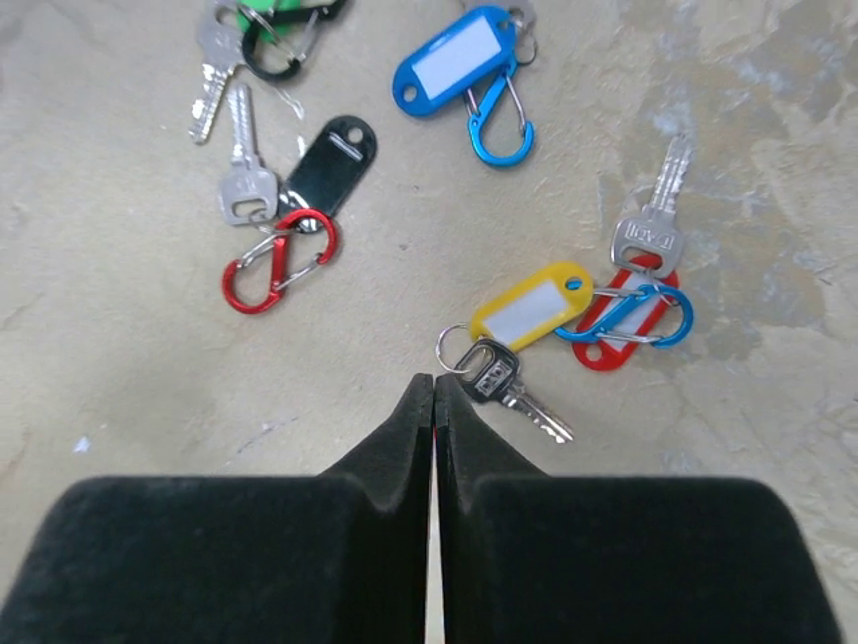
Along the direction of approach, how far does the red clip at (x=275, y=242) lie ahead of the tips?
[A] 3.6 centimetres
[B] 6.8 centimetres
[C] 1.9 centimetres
B

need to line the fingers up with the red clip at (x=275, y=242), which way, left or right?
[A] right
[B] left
B

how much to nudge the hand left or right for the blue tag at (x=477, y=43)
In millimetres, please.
right: 15 millimetres

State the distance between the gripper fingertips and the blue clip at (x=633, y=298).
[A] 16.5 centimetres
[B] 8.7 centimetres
B

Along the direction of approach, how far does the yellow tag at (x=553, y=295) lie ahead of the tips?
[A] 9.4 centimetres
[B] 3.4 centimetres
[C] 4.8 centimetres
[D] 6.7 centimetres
C

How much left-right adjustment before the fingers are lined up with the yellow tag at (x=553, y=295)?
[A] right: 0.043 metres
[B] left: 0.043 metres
A

